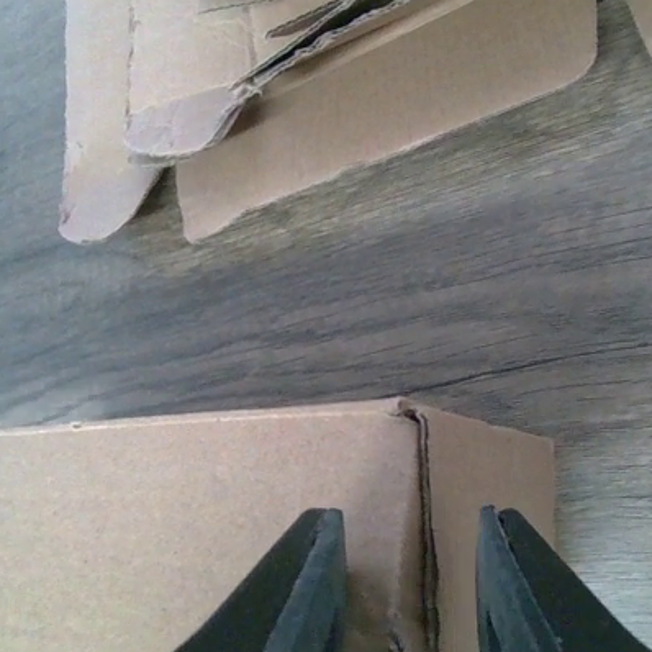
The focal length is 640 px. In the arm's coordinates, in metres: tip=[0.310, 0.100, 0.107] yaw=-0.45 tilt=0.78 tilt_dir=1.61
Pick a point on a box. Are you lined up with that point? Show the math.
Box: pixel (51, 557)
Where the gripper would land if lowered vertically: (410, 546)
Error right in the image ≈ -0.076 m
Error up in the image ≈ -0.007 m
Image right, in the arm's axes = (cos(yaw), sin(yaw)) = (cos(-0.45), sin(-0.45)) = (0.900, -0.435)
Image up, in the arm's axes = (-sin(yaw), cos(yaw)) = (0.435, 0.900)
Move = error right * image right + error up * image up = -0.076 * (0.900, -0.435) + (-0.007) * (0.435, 0.900) = (-0.071, 0.027) m
Goal = tip + move = (0.310, 0.100) + (-0.071, 0.027) = (0.239, 0.127) m
Distance to move = sqrt((-0.071)^2 + 0.027^2) = 0.076 m
Lined up (within 0.02 m)? 0.076 >= 0.02, so no
